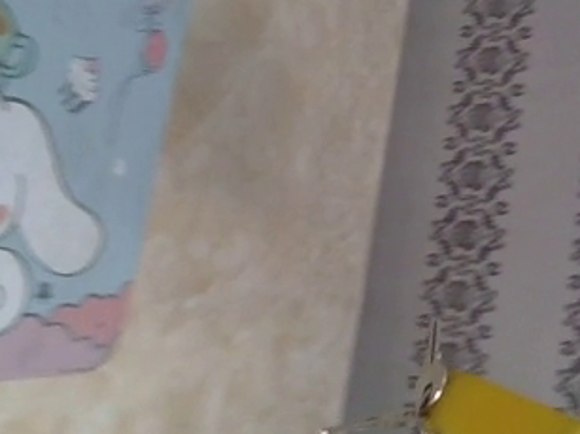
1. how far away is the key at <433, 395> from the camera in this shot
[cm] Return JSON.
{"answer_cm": 21}
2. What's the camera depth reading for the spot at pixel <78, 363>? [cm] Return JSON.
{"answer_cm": 21}
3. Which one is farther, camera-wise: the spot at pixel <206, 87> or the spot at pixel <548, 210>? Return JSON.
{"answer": "spot at pixel <548, 210>"}
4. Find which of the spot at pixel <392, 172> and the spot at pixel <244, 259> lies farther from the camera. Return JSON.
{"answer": "spot at pixel <392, 172>"}
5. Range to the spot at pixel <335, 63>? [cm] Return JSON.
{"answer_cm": 55}
